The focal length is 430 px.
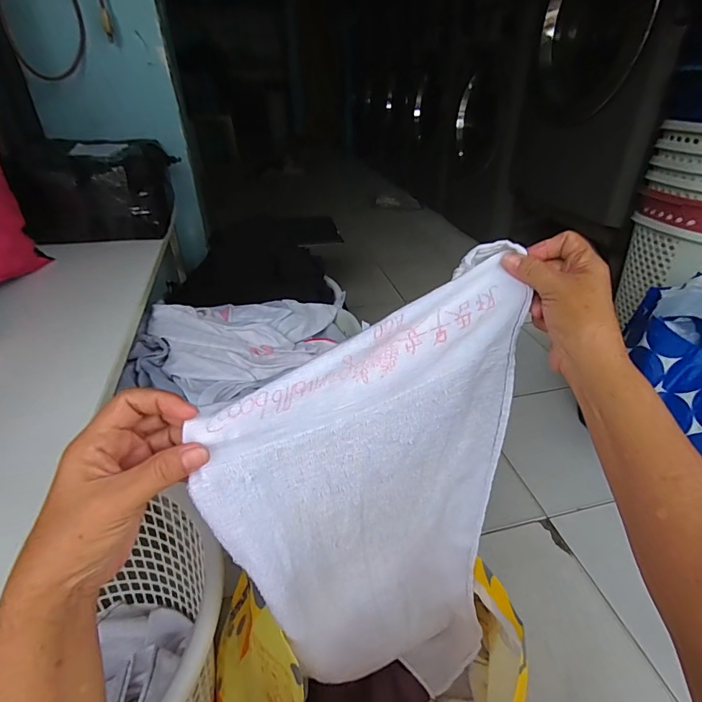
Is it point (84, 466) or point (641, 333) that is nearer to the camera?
point (84, 466)

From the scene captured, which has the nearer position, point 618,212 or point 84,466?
point 84,466

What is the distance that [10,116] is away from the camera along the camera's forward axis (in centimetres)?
89.5

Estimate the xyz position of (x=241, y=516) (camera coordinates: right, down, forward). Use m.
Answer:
(-0.075, 0.115, 0.297)

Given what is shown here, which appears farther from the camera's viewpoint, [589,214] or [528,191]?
[528,191]

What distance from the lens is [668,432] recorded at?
261mm

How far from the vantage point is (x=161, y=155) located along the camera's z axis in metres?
0.99

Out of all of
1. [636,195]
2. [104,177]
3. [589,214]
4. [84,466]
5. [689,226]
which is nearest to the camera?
[84,466]

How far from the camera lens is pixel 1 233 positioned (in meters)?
0.73

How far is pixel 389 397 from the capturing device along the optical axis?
32.5cm

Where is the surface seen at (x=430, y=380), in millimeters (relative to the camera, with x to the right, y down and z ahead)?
(64, 24, 336)

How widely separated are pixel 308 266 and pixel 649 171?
990mm

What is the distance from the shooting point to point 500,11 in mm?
1774

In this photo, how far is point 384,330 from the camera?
11.96 inches

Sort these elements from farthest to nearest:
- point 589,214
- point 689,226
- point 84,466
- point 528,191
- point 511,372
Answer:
point 528,191
point 589,214
point 689,226
point 511,372
point 84,466

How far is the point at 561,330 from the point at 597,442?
85mm

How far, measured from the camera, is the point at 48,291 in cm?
77.8

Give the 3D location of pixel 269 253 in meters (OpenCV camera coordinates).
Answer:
(-0.175, -0.211, 0.953)

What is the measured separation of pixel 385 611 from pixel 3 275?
2.487ft

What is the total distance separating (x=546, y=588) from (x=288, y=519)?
2.159ft

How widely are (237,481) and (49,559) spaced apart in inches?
3.99

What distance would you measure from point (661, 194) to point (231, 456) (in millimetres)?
1355

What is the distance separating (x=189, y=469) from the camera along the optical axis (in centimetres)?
25.2
